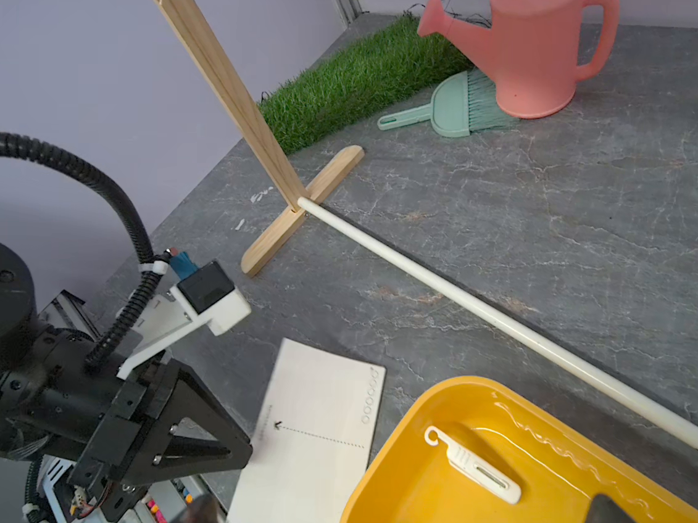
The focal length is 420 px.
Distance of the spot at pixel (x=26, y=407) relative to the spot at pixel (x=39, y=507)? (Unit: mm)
295 mm
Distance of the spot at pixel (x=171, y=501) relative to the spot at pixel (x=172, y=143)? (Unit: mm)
545 mm
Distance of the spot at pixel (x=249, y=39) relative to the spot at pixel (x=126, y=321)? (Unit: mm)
640 mm
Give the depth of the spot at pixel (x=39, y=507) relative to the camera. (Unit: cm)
46.5 cm
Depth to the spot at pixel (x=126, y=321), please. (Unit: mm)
281 mm
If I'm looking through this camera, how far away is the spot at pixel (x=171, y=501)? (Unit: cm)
41.1 cm
